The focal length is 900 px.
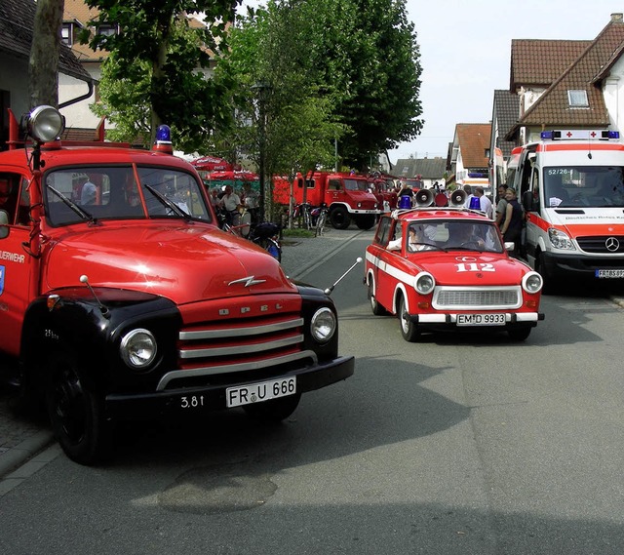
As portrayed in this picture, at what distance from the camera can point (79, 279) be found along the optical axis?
612cm

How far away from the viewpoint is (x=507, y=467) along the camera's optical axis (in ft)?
19.3

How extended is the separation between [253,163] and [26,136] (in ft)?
65.0

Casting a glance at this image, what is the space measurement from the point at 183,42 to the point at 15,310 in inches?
354

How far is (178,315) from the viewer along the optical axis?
218 inches

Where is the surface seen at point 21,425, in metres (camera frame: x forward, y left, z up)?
(6.96, 2.24, -1.15)

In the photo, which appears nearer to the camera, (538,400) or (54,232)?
(54,232)

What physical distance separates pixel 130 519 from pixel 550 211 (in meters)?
12.8

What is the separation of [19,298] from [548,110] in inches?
1601

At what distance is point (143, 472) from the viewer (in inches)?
228

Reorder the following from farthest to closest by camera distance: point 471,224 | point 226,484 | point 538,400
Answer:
point 471,224
point 538,400
point 226,484

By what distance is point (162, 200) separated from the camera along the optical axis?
23.6 ft

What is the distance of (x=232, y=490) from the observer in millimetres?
5434

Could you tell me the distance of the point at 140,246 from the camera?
6227mm

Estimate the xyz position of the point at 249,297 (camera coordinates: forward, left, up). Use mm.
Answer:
(5863, 410, -133)

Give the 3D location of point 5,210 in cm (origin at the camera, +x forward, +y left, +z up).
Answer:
(730, 249, 55)

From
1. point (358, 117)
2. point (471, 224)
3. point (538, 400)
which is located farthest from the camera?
point (358, 117)

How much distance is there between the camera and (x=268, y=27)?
26.3 meters

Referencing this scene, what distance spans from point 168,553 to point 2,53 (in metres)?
16.1

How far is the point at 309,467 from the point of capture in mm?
5887

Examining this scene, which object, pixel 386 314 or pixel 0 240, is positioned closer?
pixel 0 240

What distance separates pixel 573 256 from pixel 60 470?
37.8 feet
